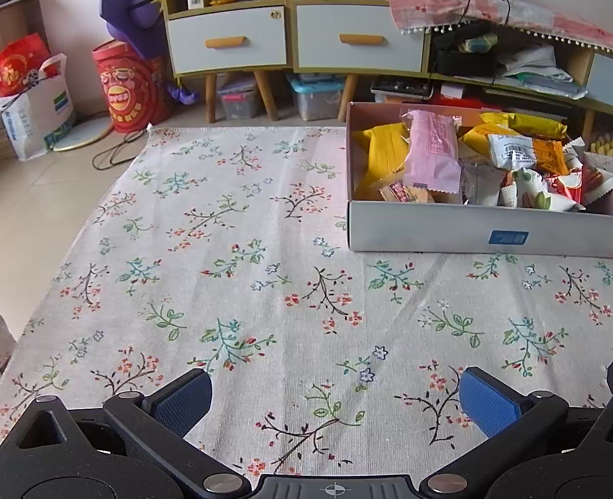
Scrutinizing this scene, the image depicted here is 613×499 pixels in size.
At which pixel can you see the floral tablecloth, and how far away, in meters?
(242, 252), 0.300 meters

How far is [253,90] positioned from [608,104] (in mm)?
1179

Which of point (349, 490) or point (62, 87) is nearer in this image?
point (349, 490)

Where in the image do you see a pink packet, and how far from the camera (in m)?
[431, 155], 0.253 m

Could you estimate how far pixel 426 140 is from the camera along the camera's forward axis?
26.2 cm

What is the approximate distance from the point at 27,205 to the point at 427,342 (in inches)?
51.95

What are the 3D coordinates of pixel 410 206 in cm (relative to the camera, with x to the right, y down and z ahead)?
(7.1, -3.0, 25.6)

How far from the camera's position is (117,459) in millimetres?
60

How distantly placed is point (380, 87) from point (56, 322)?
42.18 inches

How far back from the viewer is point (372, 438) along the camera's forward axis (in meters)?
0.186

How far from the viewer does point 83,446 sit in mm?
62

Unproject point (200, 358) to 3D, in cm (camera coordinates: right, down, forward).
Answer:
(-6.8, 6.8, 23.1)

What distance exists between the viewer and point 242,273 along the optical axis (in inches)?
11.15

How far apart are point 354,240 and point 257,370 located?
4.72 inches

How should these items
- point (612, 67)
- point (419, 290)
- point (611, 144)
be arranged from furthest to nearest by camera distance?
point (611, 144), point (612, 67), point (419, 290)

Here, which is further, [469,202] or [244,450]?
[469,202]

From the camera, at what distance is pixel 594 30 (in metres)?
0.804

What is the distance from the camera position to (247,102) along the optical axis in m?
1.190

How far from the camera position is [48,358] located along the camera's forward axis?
0.758 ft
